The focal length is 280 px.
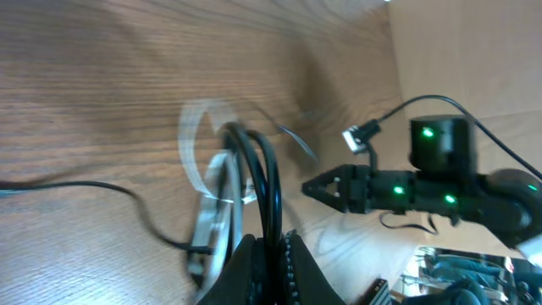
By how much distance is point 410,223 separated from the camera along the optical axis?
33.78 inches

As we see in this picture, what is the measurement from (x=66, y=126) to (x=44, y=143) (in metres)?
0.024

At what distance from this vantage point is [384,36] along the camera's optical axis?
82.9 centimetres

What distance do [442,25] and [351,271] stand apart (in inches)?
28.25

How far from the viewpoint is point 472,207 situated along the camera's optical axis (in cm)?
29.9

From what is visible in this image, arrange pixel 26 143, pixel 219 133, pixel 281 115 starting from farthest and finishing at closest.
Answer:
1. pixel 281 115
2. pixel 219 133
3. pixel 26 143

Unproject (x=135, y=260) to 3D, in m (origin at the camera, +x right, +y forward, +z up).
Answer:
(-0.149, 0.296, -0.116)

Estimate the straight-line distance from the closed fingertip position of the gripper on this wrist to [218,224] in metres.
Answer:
0.292

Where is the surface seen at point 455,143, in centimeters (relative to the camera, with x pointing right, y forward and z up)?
(20.5, 30.7, 1.1)

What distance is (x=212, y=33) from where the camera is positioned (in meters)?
0.390

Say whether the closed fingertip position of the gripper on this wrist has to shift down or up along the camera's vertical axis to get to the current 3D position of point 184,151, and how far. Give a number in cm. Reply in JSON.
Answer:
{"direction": "up", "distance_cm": 3.6}

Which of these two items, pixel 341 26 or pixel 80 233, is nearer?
pixel 80 233

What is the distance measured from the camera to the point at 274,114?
18.34 inches

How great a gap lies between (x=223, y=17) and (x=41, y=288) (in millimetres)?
384

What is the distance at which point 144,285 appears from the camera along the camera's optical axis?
299mm

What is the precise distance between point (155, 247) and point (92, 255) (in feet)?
0.202

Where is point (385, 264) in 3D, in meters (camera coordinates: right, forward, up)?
(0.295, 0.717, -0.293)

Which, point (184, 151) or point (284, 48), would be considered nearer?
point (184, 151)

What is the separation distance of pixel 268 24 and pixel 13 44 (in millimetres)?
345

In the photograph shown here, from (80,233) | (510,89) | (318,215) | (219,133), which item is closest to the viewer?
(80,233)

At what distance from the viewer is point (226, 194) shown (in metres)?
0.384

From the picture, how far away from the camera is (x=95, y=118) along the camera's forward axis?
280 millimetres

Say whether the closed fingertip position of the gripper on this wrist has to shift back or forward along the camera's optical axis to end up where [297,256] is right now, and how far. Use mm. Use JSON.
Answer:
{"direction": "back", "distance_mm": 19}

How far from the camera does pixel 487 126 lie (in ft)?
2.464

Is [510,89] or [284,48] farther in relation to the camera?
[510,89]

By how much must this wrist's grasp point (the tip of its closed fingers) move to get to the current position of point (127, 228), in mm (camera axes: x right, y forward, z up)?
(-155, 197, -47)

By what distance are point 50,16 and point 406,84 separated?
88.7 cm
